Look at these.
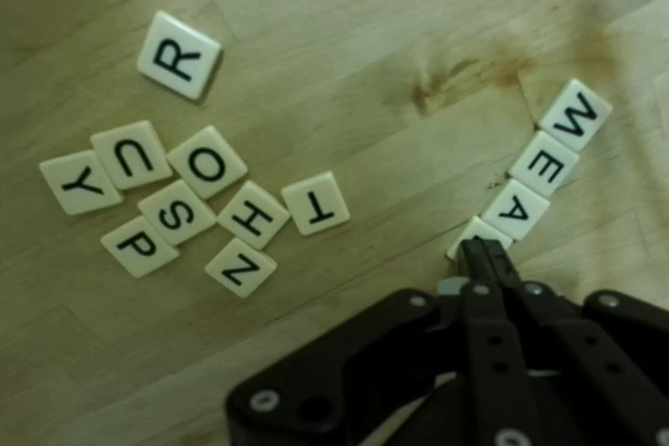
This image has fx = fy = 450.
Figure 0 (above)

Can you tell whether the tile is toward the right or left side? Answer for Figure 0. left
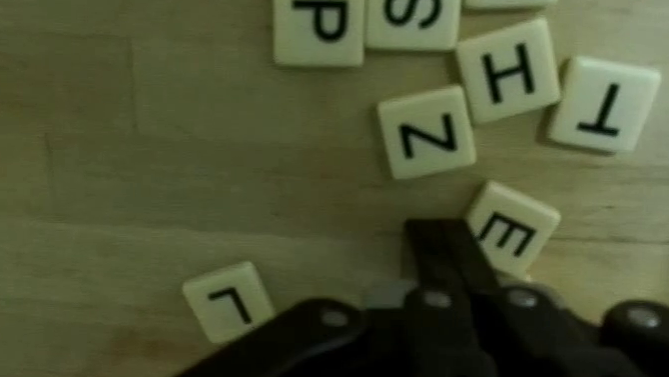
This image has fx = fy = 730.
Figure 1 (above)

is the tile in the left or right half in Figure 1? right
